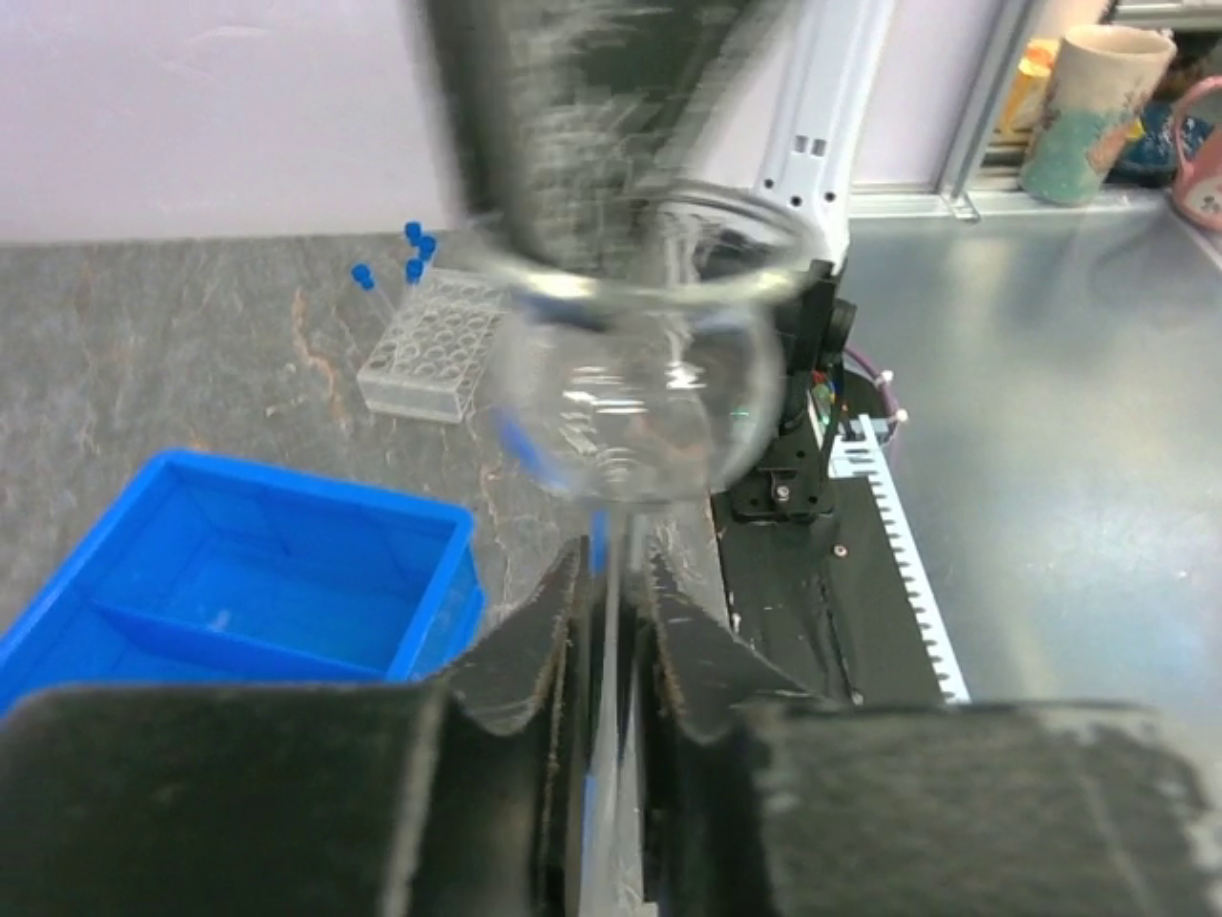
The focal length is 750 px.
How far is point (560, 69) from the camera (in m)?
0.071
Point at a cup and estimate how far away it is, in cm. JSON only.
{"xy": [1110, 67], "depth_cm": 66.1}
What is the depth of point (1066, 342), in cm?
61.8
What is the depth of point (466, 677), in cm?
8.2
